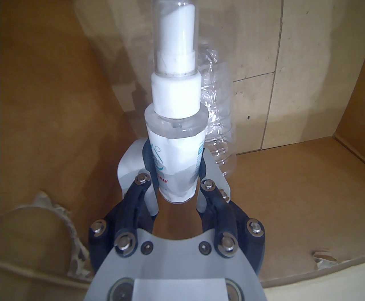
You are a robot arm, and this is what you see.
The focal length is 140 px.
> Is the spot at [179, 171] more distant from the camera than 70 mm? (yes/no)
yes
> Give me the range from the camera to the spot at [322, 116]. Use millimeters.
177 mm
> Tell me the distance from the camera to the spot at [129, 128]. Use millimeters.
174 mm
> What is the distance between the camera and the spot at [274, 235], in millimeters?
130 mm
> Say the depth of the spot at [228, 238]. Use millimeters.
59 mm
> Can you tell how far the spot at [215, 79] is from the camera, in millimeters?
148 mm
